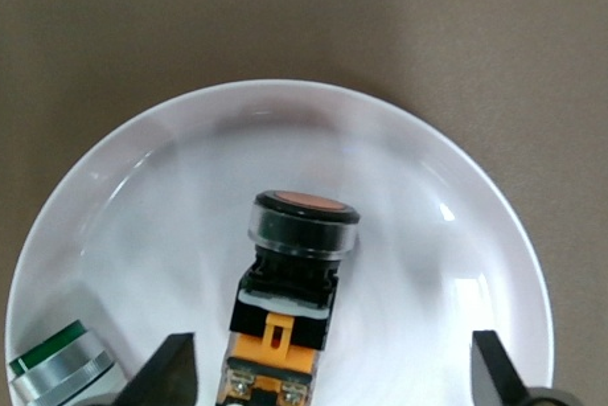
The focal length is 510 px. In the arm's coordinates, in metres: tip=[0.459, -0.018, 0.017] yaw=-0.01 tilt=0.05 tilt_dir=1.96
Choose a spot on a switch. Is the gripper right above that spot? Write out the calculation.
Switch: pixel (288, 302)
Spot straight below the gripper: (336, 321)
Error right in the picture ~ -0.012 m
Error up in the picture ~ 0.019 m
Picture right, in the arm's axes = (cos(yaw), sin(yaw)) = (cos(-0.01), sin(-0.01)) = (1.000, -0.010)
Picture up, in the arm's axes = (-sin(yaw), cos(yaw)) = (0.010, 1.000)
Move = error right * picture right + error up * picture up = -0.012 * (1.000, -0.010) + 0.019 * (0.010, 1.000) = (-0.012, 0.019) m
Target = tip + move = (0.459, -0.018) + (-0.012, 0.019) = (0.447, 0.001) m
Distance to move = sqrt((-0.012)**2 + 0.019**2) = 0.022 m
Lined up (within 0.02 m)? 0.022 >= 0.02, so no
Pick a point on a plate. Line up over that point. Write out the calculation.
Plate: pixel (450, 263)
Spot straight below the gripper: (336, 321)
Error right in the picture ~ 0.040 m
Error up in the picture ~ 0.021 m
Picture right, in the arm's axes = (cos(yaw), sin(yaw)) = (cos(-0.01), sin(-0.01)) = (1.000, -0.010)
Picture up, in the arm's axes = (-sin(yaw), cos(yaw)) = (0.010, 1.000)
Move = error right * picture right + error up * picture up = 0.040 * (1.000, -0.010) + 0.021 * (0.010, 1.000) = (0.040, 0.021) m
Target = tip + move = (0.459, -0.018) + (0.040, 0.021) = (0.499, 0.003) m
Distance to move = sqrt(0.040**2 + 0.021**2) = 0.045 m
Already lined up (within 0.02 m)? 0.045 >= 0.02, so no
